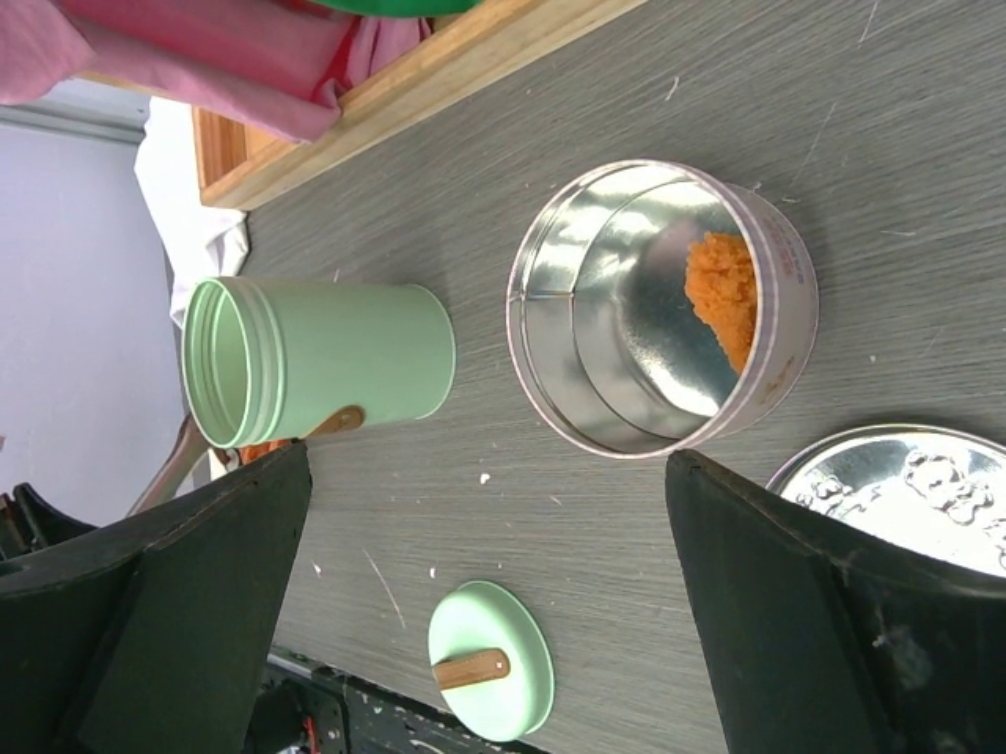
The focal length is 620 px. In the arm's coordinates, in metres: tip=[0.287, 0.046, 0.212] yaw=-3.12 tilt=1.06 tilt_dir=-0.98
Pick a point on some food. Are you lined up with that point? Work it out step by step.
Food: at (720, 289)
Where the gripper would land if it went straight down: (737, 413)
Offset right in the picture ≈ -0.012 m
Offset up in the picture ≈ 0.052 m
Picture right, in the arm's axes = (cos(yaw), sin(yaw)) = (cos(-3.12), sin(-3.12)) = (-1.000, -0.022)
Picture up, in the arm's axes = (-sin(yaw), cos(yaw)) = (0.022, -1.000)
Move = offset right × picture right + offset up × picture up = -0.012 × (-1.000, -0.022) + 0.052 × (0.022, -1.000) = (0.013, -0.052) m
Target = tip + move = (0.287, 0.046) + (0.013, -0.052) = (0.300, -0.006) m
Distance to move = √(0.013² + (-0.052)²) = 0.054 m
Lined up (within 0.02 m)? 0.054 ≥ 0.02, so no
